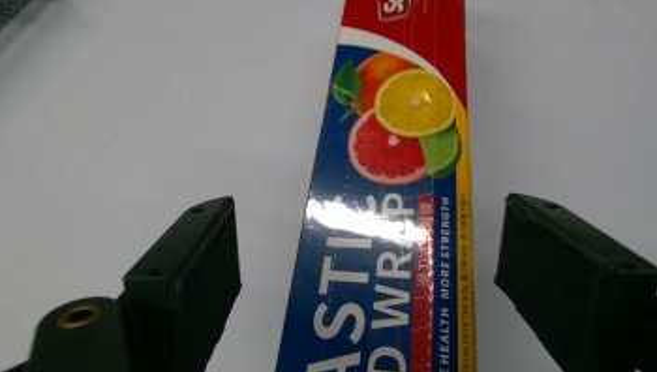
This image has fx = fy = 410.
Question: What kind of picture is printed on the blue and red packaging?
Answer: Colourful citrus fruits, some cut open

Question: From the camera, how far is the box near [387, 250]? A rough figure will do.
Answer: about 12 cm

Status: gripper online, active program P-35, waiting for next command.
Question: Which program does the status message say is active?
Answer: The active program is P-35.

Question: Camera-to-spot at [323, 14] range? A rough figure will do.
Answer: about 27 cm

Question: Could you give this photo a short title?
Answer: Carton between black gripper jaws

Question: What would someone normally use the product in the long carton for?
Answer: It is normally used to cover or wrap food to keep it fresh.

